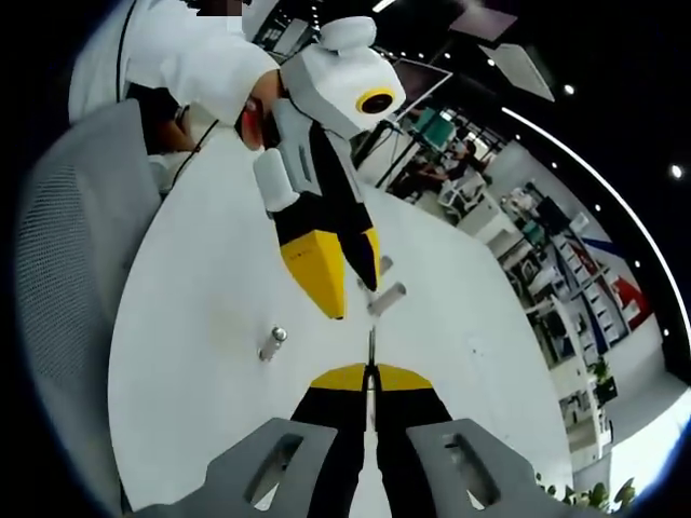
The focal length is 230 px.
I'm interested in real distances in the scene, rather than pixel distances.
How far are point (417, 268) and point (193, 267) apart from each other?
1.357 feet

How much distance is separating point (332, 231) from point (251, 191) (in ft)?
0.986

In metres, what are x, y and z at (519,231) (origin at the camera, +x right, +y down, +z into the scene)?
(2.687, -0.533, 3.119)

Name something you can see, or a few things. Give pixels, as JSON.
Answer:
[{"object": "thin cotter pin", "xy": [370, 362]}]

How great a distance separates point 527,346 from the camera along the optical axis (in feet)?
1.968

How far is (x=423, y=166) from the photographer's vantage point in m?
2.150

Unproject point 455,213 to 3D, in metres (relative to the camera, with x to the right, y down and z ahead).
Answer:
(1.508, -0.790, 3.320)

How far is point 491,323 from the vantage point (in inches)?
21.11

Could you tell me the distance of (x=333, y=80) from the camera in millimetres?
97

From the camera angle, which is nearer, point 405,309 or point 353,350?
point 353,350

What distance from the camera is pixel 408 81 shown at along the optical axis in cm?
55.4

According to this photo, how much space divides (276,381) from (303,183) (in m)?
0.192

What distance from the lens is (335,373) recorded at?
9.5 cm

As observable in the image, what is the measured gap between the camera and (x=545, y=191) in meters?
3.563

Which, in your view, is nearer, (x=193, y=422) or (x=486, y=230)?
(x=193, y=422)

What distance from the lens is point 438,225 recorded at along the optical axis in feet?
2.422

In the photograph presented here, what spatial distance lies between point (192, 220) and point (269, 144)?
21.6cm

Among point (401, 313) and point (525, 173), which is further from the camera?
point (525, 173)
